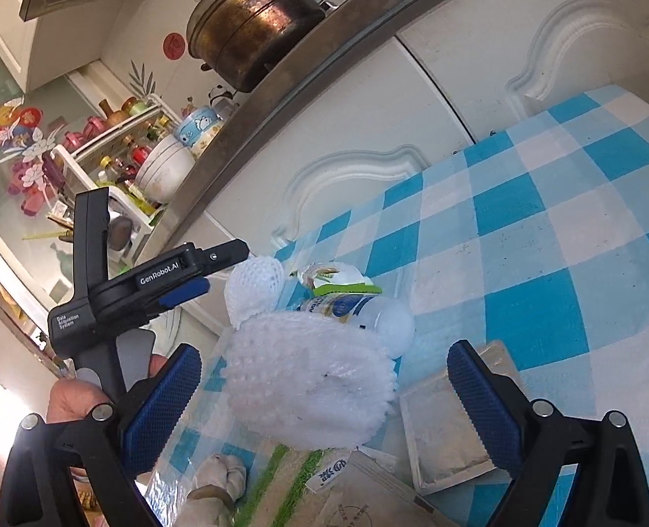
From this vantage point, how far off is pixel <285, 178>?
42.2 centimeters
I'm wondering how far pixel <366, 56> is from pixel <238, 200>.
29.8 centimeters
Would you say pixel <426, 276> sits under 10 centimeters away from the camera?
no
